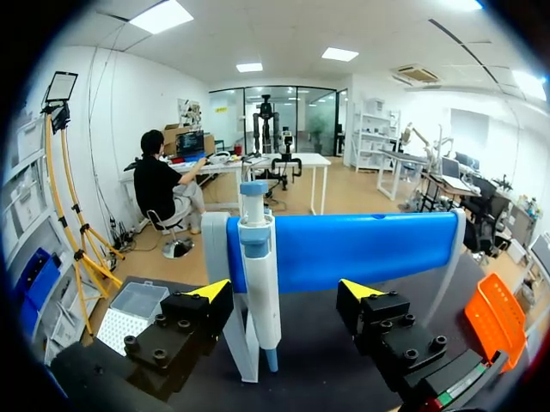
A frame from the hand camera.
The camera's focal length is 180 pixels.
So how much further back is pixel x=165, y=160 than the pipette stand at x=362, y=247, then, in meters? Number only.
1.42

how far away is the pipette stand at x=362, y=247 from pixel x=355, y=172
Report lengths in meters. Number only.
4.32

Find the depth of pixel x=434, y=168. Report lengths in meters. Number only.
1.89

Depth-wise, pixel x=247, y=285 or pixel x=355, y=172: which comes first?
pixel x=247, y=285

